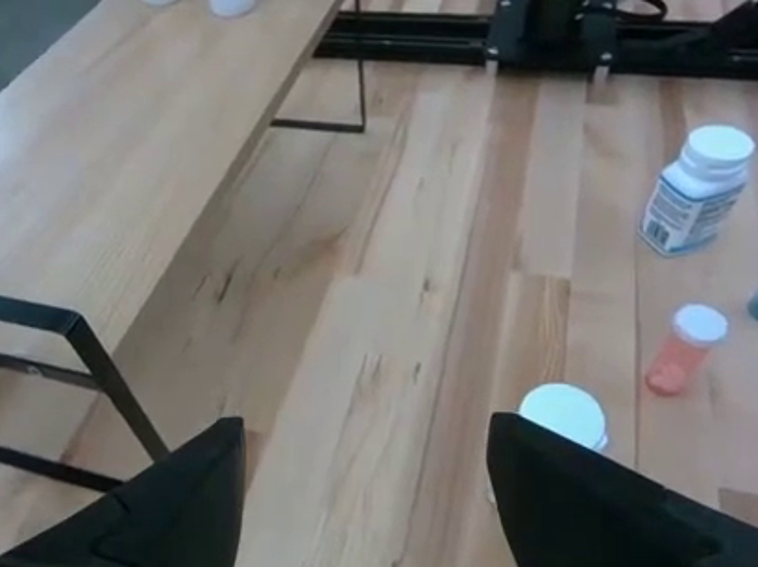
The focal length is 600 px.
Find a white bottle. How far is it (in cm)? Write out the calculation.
Position in the image: (701, 181)
Endpoints: (664, 171), (732, 210)
Span in the image = √((732 - 664)² + (210 - 171)²) = 78 px
True span ≈ 5.5 cm
Distance = focal length × true span / span in the image = 600 × 5.5 / 78 = 42.3 cm
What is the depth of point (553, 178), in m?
0.514
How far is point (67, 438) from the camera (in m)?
0.406
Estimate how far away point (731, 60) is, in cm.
56.7
